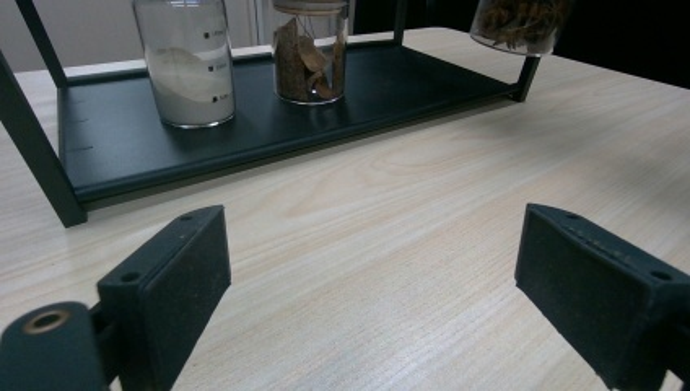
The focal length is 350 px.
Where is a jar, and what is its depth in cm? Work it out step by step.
Position in the image: (310, 20)
Edge pixels: (274, 52), (344, 52)
Apparent size = 344 − 274 = 70 px
True size ≈ 5.8 cm
Distance from the camera = focal length × true size / apparent size = 350 × 5.8 / 70 = 29.0 cm
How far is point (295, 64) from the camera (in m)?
0.287
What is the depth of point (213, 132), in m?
0.254
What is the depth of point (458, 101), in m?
0.315
